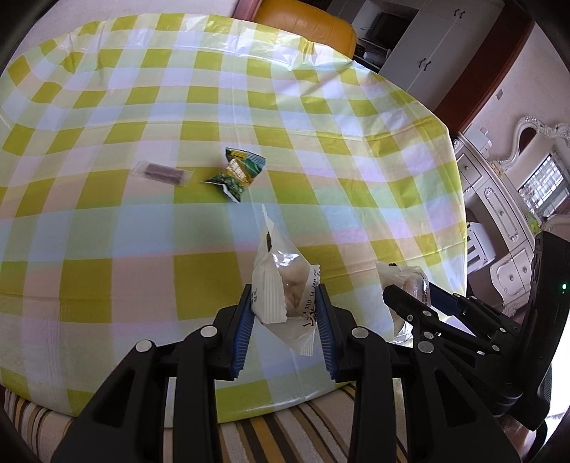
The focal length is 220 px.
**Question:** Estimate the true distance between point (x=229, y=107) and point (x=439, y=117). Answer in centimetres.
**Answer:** around 159.8 centimetres

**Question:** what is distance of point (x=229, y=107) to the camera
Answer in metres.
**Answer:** around 0.319 metres

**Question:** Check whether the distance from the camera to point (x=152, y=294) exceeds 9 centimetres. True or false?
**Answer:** true

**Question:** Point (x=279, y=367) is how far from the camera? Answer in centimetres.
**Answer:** around 15.1 centimetres

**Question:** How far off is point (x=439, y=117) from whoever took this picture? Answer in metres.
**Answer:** around 1.128 metres

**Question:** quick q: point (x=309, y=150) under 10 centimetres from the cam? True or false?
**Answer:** false

